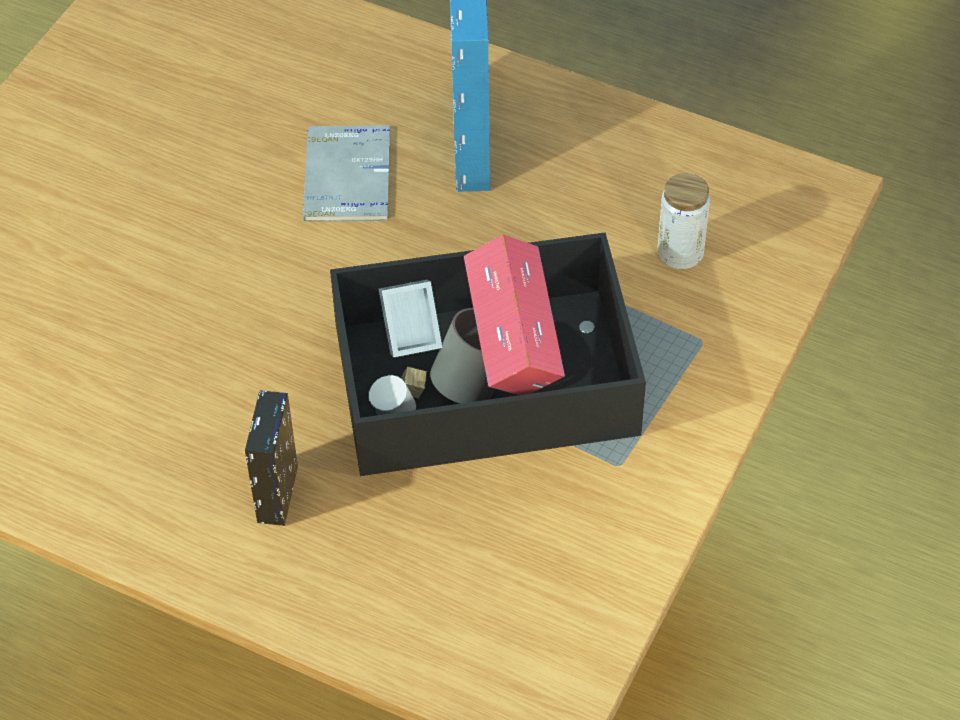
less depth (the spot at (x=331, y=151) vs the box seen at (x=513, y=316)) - the box seen at (x=513, y=316)
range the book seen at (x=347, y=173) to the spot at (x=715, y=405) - 66cm
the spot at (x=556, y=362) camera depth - 275cm
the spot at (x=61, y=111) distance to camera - 322cm
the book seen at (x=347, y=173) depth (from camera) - 312cm
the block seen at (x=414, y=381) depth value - 285cm
